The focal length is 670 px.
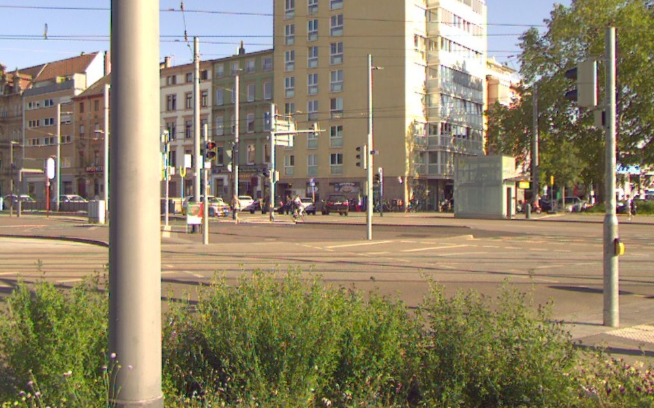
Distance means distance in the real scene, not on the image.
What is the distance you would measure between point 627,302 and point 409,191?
56.4 meters

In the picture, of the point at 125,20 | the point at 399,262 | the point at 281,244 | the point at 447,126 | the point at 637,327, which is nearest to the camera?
the point at 125,20

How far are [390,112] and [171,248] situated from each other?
163 ft

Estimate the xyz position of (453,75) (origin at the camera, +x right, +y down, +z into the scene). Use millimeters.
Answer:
(12640, -12739, 71095)

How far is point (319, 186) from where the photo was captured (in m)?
69.7

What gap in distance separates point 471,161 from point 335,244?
104 ft

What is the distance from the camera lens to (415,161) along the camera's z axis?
221 ft

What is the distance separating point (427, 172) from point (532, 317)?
196 ft

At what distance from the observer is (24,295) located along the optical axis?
9323 mm

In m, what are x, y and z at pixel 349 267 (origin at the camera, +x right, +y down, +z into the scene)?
(0.41, 1.22, 13.73)

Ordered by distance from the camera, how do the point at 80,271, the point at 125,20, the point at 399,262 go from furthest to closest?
the point at 399,262, the point at 80,271, the point at 125,20

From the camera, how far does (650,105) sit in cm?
6063

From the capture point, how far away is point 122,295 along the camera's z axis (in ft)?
31.1

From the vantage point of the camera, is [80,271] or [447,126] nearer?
[80,271]

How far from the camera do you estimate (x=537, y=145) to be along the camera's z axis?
2451 inches

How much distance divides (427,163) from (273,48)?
66.8 ft

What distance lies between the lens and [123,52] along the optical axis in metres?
3.38

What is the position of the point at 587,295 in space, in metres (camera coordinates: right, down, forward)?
(3.88, 1.32, 10.89)

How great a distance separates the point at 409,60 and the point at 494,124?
32.0 feet

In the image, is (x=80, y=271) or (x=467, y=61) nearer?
(x=80, y=271)

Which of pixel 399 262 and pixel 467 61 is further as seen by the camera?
pixel 467 61

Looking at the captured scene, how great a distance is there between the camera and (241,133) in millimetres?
75194

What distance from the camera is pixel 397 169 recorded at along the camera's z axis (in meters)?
64.8
